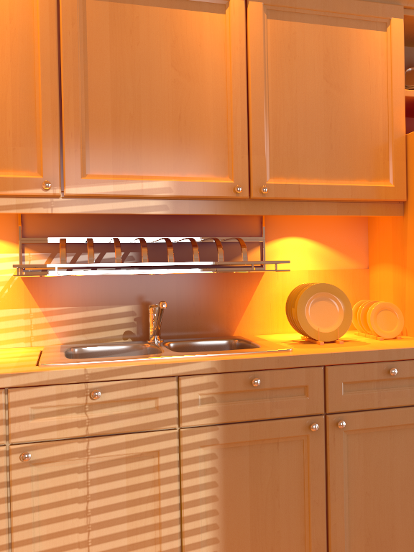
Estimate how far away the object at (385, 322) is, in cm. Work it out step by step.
Edge pixels: (385, 301), (385, 338)
Real size ≈ 13.3 cm
Size in pixels = 338 - 301 = 37 px
Focal length ≈ 640 px
Depth = focal length · real size / size in pixels = 640 · 13.3 / 37 = 230.1 cm
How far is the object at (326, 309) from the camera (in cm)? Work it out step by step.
Edge pixels: (323, 283), (323, 341)
Real size ≈ 20.1 cm
Size in pixels = 341 - 283 = 58 px
Depth = focal length · real size / size in pixels = 640 · 20.1 / 58 = 221.8 cm
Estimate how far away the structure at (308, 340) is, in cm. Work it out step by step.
Edge pixels: (300, 339), (344, 343)
Real size ≈ 15.6 cm
Size in pixels = √((344 - 300)² + (343 - 339)²) = 44 px
Depth = focal length · real size / size in pixels = 640 · 15.6 / 44 = 226.9 cm
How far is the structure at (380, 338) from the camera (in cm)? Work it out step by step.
Edge pixels: (356, 334), (399, 338)
Real size ≈ 16.1 cm
Size in pixels = √((399 - 356)² + (338 - 334)²) = 43 px
Depth = focal length · real size / size in pixels = 640 · 16.1 / 43 = 239.6 cm
